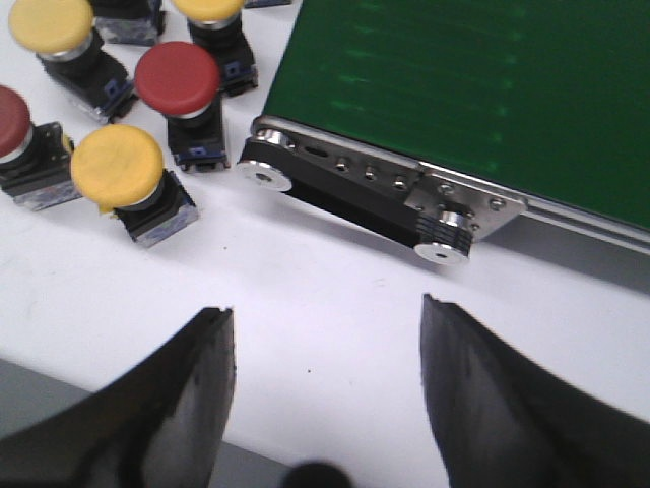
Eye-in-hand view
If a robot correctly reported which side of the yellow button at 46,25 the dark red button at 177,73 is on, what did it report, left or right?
right
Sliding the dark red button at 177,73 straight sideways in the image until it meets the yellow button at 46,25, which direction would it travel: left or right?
left
